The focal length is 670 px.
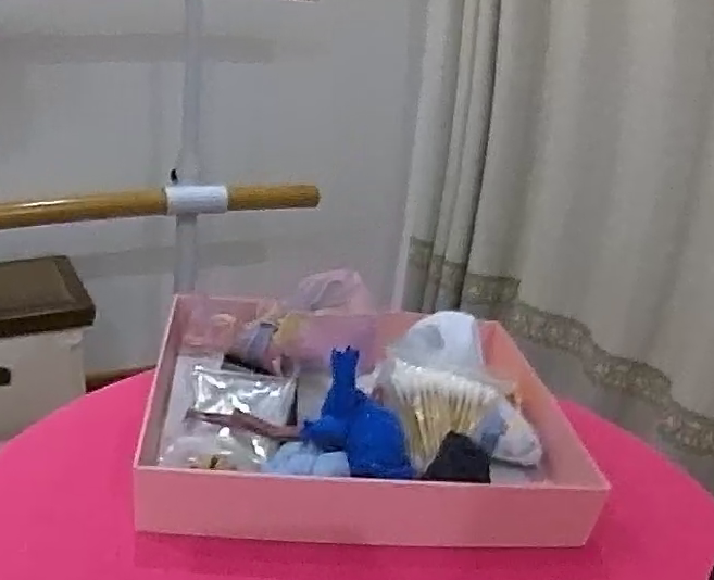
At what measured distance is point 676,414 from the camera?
50.90 inches

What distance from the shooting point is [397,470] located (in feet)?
1.24

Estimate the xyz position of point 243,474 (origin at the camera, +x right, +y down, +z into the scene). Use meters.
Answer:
(-0.056, 0.094, 0.336)

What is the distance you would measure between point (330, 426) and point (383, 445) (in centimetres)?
3.7

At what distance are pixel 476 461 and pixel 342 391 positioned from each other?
9.2 cm

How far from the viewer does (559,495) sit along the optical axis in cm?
36.7

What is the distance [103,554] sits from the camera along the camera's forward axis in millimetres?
329

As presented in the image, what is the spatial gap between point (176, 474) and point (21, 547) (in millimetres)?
101

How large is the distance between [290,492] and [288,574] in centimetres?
4.4

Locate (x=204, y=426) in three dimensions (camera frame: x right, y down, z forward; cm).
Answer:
(-9.6, 8.7, 42.0)

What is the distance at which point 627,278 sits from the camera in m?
1.37

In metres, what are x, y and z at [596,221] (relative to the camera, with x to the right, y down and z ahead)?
(0.553, -0.163, 1.486)

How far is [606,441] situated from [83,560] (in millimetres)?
390

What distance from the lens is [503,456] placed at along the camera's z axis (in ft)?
1.32

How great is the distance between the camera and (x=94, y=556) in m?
0.33

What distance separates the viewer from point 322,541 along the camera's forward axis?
0.36 meters

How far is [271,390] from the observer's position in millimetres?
448

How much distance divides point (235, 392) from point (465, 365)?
0.15 meters
